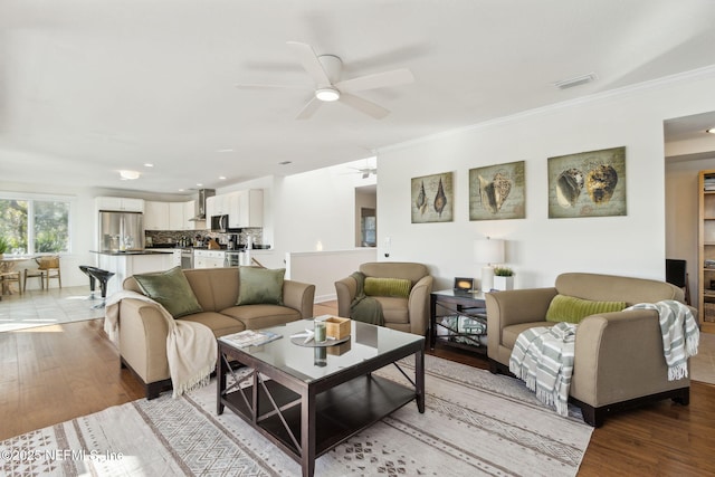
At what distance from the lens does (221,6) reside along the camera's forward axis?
6.31ft

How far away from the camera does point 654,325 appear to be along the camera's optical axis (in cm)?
226

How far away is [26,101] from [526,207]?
16.3ft

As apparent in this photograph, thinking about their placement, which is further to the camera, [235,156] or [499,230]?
[235,156]

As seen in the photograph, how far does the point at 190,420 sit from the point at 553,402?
8.01ft

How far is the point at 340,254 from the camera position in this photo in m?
6.85

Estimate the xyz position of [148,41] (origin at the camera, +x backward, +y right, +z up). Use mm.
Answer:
(-2271, -1375, 1291)

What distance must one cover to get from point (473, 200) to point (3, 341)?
18.6 feet

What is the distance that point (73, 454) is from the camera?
1915 mm

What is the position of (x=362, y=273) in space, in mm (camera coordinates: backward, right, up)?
(-4562, 66, -457)

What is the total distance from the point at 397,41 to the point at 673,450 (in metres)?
2.93

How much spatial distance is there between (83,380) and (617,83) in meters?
5.18

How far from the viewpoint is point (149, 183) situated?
26.7 feet

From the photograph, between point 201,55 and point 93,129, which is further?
point 93,129

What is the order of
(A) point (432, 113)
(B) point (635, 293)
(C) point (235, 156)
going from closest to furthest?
(B) point (635, 293), (A) point (432, 113), (C) point (235, 156)

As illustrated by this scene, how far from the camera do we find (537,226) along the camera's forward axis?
3.61 metres

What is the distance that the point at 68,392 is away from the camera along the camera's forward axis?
268cm

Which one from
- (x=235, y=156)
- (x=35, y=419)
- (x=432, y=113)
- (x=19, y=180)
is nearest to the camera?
(x=35, y=419)

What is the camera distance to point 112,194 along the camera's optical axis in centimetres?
896

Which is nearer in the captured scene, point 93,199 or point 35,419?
point 35,419

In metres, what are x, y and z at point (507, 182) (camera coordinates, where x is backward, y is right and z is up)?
(-3.82, 1.66, 0.62)

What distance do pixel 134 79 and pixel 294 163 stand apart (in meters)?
3.24

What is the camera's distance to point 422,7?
77.0 inches
